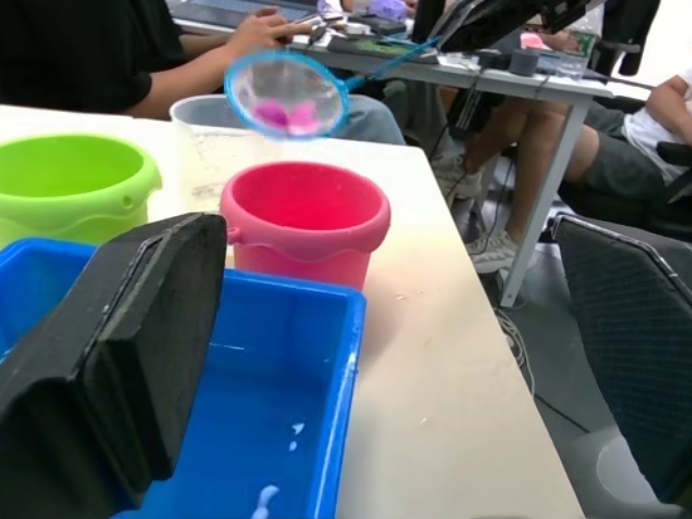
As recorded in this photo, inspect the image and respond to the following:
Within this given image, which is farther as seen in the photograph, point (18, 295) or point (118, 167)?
point (118, 167)

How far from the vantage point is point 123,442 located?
0.063 metres

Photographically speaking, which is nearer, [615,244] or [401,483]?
[615,244]

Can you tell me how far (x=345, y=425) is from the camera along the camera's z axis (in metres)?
0.205

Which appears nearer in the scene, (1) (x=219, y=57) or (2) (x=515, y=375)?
(2) (x=515, y=375)

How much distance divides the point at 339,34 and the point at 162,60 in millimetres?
471

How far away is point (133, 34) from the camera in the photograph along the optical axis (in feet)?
2.937

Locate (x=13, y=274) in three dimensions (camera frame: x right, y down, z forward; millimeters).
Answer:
(-175, 8, 266)

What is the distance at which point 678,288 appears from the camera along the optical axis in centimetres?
6.4

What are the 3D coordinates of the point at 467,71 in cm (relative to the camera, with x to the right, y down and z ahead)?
(28.7, -44.8, 115.8)

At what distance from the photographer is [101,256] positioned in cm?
7.0

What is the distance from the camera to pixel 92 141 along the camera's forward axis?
1.219 ft

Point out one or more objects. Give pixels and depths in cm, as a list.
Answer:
- desk [466, 77]: 116.3 cm

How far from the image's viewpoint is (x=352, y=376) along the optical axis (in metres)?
0.224

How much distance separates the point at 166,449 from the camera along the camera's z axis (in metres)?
0.069

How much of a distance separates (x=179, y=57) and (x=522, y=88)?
2.553ft

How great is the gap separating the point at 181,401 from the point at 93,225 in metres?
0.271

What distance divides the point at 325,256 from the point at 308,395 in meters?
0.081
